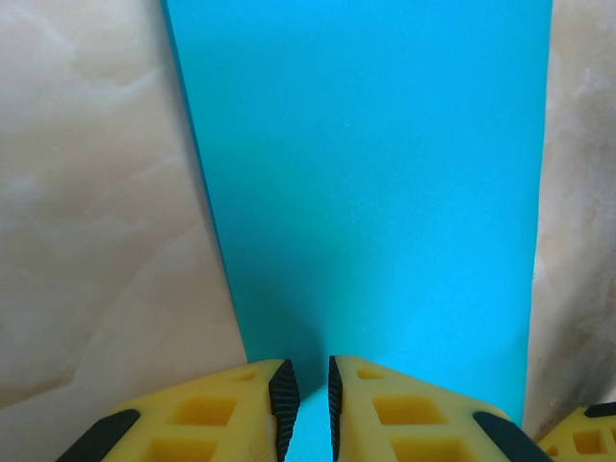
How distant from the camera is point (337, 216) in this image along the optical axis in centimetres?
9.0

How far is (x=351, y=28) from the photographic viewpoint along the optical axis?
0.270ft

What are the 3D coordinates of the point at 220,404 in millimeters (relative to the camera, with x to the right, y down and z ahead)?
(-15, 32, 70)

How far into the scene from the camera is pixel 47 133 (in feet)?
0.198

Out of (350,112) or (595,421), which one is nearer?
(350,112)

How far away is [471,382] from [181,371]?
3.92 inches

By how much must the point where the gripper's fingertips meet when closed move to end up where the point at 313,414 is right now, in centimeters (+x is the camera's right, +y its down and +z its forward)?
(0.2, 1.2, 0.4)

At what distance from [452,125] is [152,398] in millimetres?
97

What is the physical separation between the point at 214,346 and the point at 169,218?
2.9 cm

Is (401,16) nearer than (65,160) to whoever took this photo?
No

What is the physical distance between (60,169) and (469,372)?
0.130 m

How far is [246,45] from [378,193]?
0.149 feet

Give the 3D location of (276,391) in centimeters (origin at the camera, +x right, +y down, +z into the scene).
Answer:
(-0.5, 3.2, 7.8)

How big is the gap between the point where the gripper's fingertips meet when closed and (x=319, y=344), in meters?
0.008

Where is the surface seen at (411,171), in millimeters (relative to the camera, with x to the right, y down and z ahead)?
(29, -16, 99)

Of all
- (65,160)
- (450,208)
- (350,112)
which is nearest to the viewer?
(65,160)

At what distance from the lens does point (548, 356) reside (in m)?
0.153

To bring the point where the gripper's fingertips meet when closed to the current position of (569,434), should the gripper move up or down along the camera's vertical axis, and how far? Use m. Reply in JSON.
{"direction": "down", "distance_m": 0.047}

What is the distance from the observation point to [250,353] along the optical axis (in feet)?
0.279

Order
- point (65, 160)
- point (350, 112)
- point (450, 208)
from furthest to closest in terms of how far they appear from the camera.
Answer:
point (450, 208), point (350, 112), point (65, 160)

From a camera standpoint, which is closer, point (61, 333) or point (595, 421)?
point (61, 333)

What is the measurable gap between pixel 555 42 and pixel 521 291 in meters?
0.083

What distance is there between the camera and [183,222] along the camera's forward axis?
0.073 meters

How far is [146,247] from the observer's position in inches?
2.79

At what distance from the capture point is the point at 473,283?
0.393 ft

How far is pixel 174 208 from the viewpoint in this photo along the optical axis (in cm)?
7.2

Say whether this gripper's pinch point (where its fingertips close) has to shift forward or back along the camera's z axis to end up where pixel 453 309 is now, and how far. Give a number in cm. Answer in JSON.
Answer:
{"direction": "forward", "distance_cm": 2.4}
